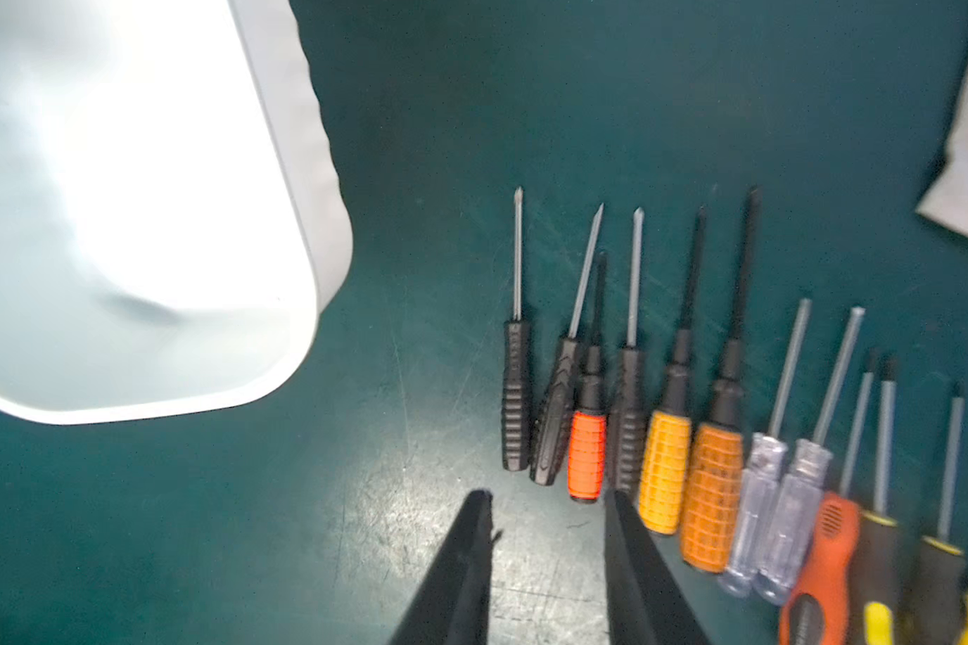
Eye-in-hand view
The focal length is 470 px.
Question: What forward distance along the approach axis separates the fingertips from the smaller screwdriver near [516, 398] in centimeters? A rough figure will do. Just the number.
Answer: 14

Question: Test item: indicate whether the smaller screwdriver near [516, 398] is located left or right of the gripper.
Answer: left

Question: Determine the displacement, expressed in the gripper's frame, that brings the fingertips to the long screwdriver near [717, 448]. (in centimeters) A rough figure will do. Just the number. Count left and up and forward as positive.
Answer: (-9, -9, 11)

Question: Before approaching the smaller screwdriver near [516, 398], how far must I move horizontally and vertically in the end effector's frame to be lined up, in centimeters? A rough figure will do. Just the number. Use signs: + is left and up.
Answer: (2, -9)

